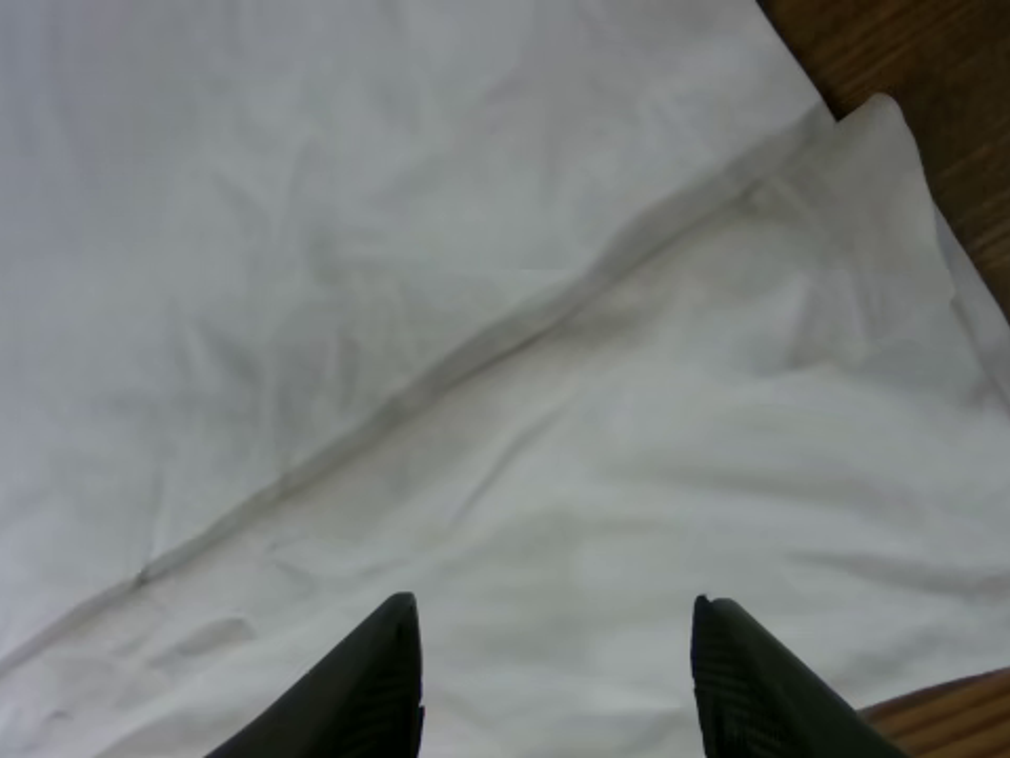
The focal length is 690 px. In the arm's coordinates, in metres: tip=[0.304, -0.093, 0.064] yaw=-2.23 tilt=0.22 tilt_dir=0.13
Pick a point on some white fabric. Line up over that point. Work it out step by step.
White fabric: pixel (268, 207)
Where the gripper would land: (622, 435)
Gap right in the picture: about -0.088 m
Gap up in the picture: about 0.053 m
Picture right, in the arm's axes = (cos(yaw), sin(yaw)) = (cos(-2.23), sin(-2.23)) = (-0.612, -0.790)
Picture up, in the arm's axes = (-sin(yaw), cos(yaw)) = (0.790, -0.612)
Move = gap right * picture right + gap up * picture up = -0.088 * (-0.612, -0.790) + 0.053 * (0.790, -0.612) = (0.096, 0.037) m
New position = tip + move = (0.304, -0.093) + (0.096, 0.037) = (0.400, -0.056) m
Distance to move = sqrt(0.096^2 + 0.037^2) = 0.103 m
Lined up already (within 0.02 m)? 0.103 >= 0.02, so no
